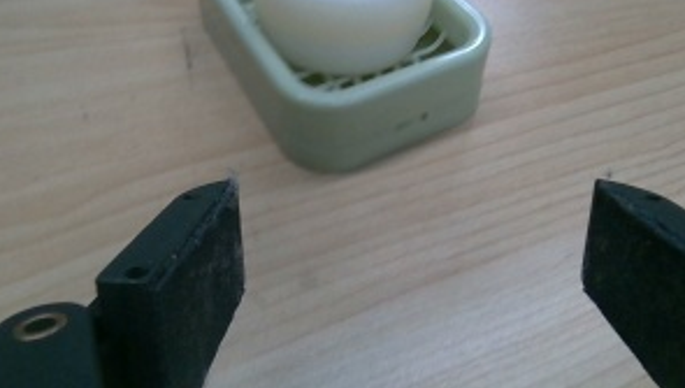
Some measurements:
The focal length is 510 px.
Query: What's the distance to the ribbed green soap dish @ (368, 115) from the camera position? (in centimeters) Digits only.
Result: 16.7
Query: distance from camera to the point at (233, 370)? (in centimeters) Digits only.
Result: 14.3
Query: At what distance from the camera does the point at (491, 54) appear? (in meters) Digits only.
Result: 0.225
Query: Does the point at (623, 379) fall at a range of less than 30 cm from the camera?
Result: Yes.
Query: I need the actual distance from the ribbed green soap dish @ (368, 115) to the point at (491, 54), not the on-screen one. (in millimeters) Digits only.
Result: 90
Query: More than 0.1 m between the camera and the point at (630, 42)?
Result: Yes.
